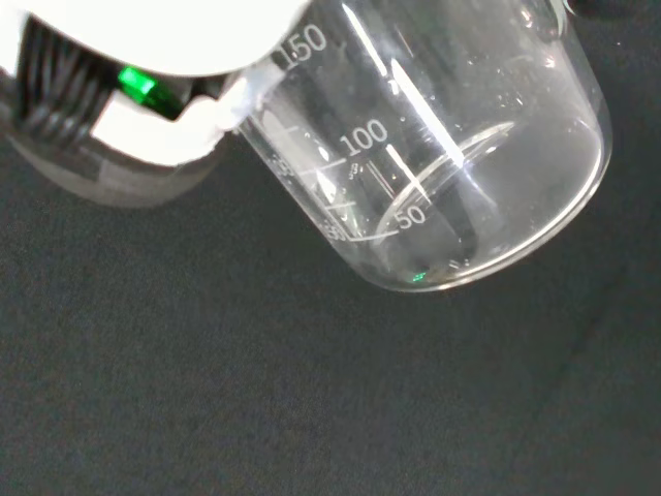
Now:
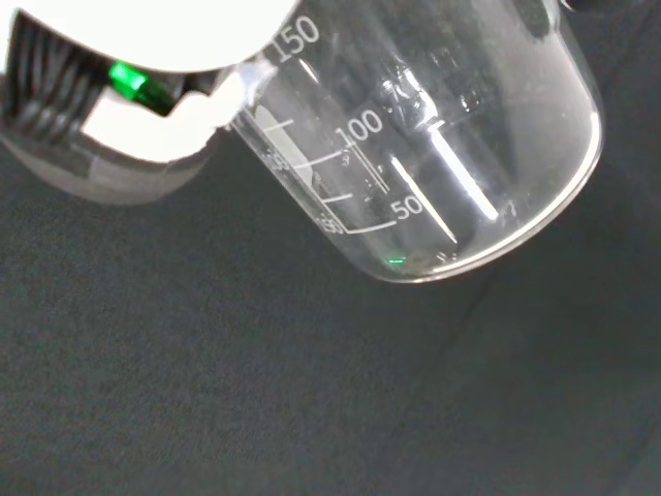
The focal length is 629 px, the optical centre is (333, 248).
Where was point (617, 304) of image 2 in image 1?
out of view
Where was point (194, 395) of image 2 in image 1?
[281, 432]
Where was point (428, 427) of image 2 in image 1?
[542, 474]
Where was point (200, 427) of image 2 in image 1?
[290, 466]
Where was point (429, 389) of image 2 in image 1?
[539, 430]
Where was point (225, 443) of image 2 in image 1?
[316, 484]
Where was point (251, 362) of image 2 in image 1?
[338, 398]
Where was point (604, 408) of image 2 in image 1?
out of view
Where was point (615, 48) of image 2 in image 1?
out of view
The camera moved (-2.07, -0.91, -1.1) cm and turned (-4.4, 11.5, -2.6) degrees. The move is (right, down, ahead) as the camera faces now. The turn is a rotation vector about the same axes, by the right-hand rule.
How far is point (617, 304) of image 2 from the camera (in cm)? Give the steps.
Same point in image 1: out of view, so can't triangulate
Depth by eye ~ 41.9 cm
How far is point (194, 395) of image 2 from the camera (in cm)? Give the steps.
Same point in image 1: (281, 432)
Lens distortion: small
With the camera's turn undone = (281, 432) rotated by (4.4, -11.5, 2.6) degrees = (145, 381)
Parallax in x = 145 - 194 = -49 px
Pixels from centre = 145 - 333 = -188 px
Depth = (focal length * move right - pixels from centre * move ahead) / parallax = (629 * (-2.07) - (-188) * (-1.1)) / (-49) = (-1302.03 - 206.8) / (-49) = -1508.83 / (-49) = 30.8 cm
